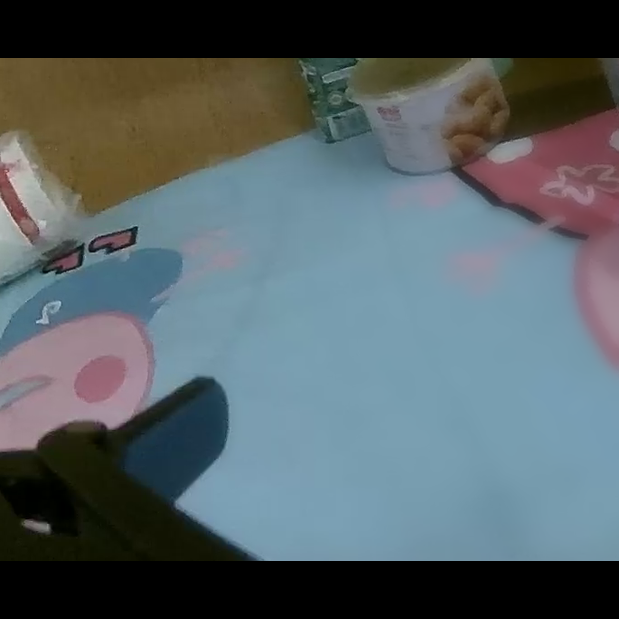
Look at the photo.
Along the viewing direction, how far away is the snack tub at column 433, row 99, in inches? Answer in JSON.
{"answer_in": 13}
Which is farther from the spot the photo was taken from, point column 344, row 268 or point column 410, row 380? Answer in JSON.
{"answer": "point column 344, row 268"}
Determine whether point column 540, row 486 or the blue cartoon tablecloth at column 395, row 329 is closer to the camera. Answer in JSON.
{"answer": "point column 540, row 486"}
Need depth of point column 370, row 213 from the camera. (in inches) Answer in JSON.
{"answer_in": 14}
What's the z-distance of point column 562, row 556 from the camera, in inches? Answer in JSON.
{"answer_in": 7}
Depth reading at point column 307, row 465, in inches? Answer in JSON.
{"answer_in": 10}
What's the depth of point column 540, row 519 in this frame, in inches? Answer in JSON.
{"answer_in": 8}
